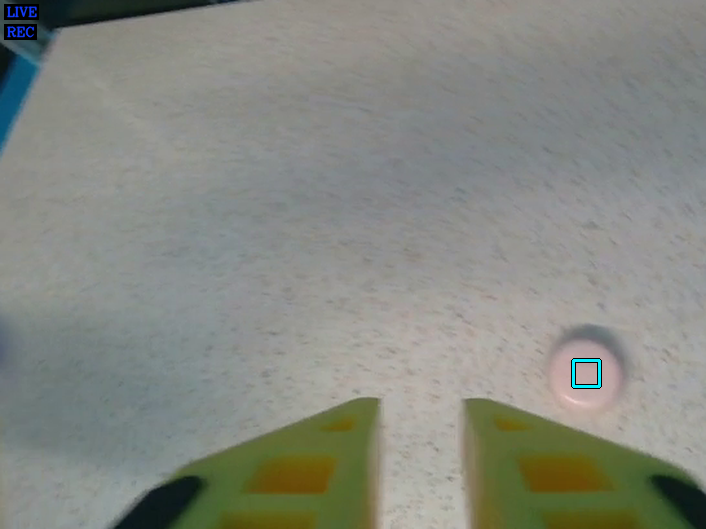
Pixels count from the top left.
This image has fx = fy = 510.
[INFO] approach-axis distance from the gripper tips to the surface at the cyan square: 19.1 centimeters.
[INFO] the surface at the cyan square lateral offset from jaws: Right 11.1 centimeters.
